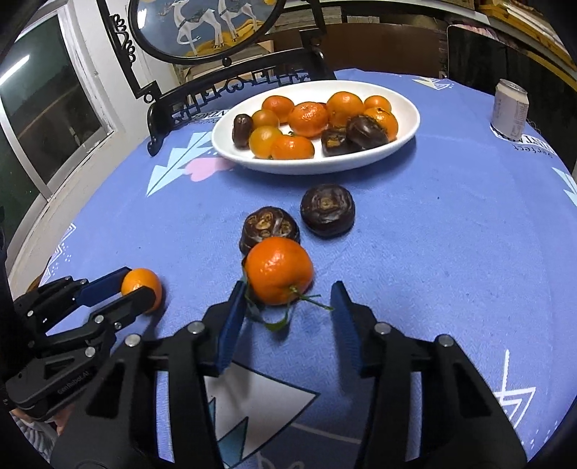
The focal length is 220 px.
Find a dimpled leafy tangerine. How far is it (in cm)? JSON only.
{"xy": [278, 276], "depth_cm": 11.4}
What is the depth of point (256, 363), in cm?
11.4
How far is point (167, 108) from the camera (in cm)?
36.3
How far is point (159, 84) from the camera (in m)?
1.005
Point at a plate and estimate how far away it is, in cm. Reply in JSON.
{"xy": [408, 134], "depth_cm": 16.5}
